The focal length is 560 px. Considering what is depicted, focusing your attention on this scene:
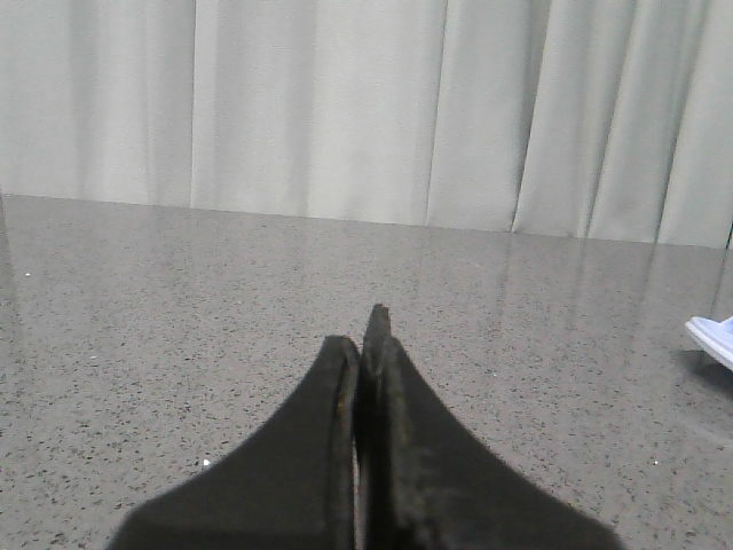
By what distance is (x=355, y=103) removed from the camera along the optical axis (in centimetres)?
70.9

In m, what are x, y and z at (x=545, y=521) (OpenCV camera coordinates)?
(0.019, 0.029, 0.060)

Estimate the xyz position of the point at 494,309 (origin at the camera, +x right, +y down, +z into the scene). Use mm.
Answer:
(108, 52, 481)

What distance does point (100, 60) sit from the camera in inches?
27.29

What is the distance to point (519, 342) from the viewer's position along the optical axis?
1.375 ft

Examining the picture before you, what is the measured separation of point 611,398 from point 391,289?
215mm

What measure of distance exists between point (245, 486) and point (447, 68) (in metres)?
0.69

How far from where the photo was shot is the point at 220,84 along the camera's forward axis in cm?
70.3

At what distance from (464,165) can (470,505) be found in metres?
0.69

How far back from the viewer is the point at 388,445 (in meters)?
0.08

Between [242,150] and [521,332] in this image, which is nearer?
[521,332]

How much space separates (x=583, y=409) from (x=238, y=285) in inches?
11.66

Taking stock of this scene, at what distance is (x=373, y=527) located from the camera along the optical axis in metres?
0.08

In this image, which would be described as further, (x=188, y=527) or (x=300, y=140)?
(x=300, y=140)

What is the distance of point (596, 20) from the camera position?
2.207 ft

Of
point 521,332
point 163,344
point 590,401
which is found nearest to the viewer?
point 590,401

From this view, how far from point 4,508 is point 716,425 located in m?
0.36

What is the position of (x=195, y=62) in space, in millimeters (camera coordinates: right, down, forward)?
(-211, -230, 694)

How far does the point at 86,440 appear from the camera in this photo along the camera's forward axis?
0.901ft

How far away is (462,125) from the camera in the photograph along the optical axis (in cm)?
71.4

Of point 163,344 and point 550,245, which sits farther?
point 550,245

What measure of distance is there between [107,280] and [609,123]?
60.5 cm

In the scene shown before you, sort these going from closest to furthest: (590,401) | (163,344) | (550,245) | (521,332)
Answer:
(590,401), (163,344), (521,332), (550,245)
